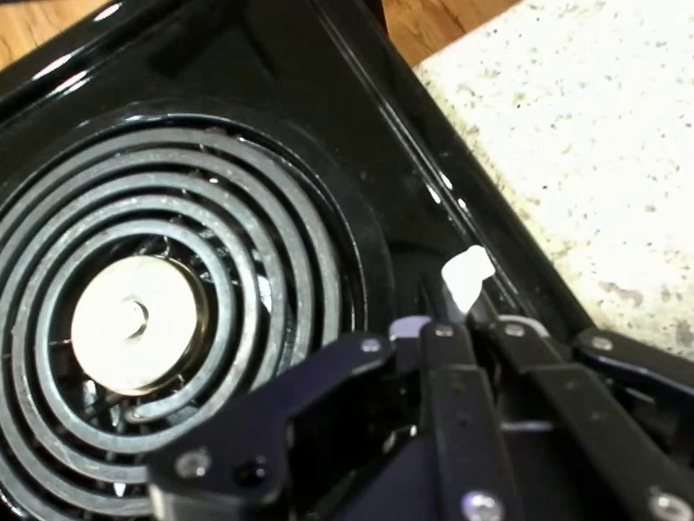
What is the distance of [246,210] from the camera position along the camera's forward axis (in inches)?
9.64

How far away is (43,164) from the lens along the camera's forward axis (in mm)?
291

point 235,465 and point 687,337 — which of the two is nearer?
point 235,465

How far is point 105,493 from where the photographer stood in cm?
23.2

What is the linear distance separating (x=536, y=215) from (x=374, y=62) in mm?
116

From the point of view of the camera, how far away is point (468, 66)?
312 millimetres

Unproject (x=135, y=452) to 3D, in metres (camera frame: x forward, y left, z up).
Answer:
(0.232, 0.092, -0.083)

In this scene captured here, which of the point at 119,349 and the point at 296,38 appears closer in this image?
the point at 119,349

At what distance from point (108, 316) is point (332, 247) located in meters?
0.109

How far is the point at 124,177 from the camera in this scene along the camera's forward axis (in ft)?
0.873

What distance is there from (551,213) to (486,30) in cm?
12.1

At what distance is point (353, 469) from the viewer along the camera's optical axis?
121 mm

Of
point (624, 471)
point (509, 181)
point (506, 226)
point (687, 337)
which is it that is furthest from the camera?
point (509, 181)

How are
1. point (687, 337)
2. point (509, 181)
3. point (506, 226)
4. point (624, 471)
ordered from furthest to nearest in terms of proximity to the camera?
point (509, 181), point (687, 337), point (506, 226), point (624, 471)

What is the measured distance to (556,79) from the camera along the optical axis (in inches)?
11.70

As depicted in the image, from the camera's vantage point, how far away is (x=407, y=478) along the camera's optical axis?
0.275 feet

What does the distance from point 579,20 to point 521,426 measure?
28.5 cm

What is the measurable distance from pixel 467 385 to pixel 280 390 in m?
0.036

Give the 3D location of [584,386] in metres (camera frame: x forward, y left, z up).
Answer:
(0.098, -0.044, -0.023)

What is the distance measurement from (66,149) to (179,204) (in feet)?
0.285

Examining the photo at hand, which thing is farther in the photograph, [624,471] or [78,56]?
[78,56]

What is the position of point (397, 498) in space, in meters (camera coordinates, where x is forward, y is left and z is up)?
(0.080, -0.008, -0.036)

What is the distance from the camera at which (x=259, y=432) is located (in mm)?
93
